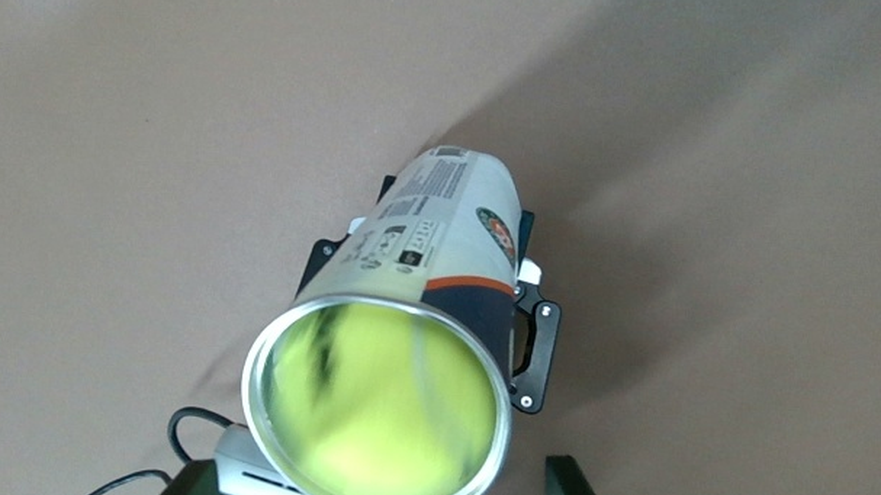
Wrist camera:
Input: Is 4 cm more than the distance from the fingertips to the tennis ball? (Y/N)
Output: Y
